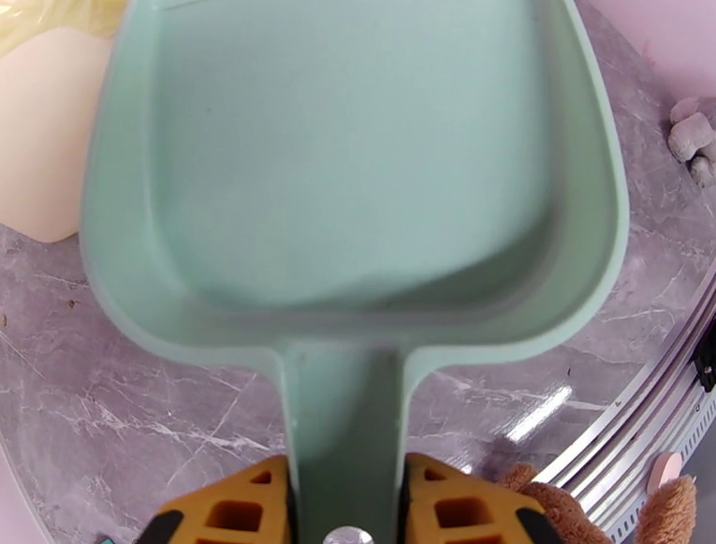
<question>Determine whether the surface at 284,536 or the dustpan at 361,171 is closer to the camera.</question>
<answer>The surface at 284,536</answer>
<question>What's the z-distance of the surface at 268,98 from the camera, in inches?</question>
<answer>4.2 in</answer>
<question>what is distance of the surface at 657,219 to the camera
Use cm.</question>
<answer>37.9 cm</answer>
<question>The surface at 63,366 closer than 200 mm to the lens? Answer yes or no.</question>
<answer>No</answer>
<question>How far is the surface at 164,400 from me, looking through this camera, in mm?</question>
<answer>290 mm</answer>
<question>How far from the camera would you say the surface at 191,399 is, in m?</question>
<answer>0.293 m</answer>
